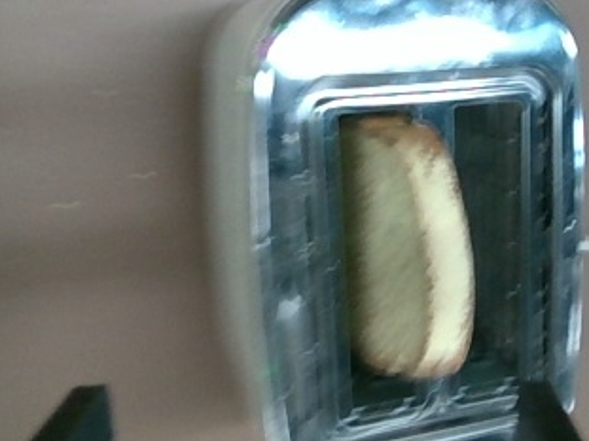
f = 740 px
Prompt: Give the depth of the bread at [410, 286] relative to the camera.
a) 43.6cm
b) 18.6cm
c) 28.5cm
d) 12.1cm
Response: c

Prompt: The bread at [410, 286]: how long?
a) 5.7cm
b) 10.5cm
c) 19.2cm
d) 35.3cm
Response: b

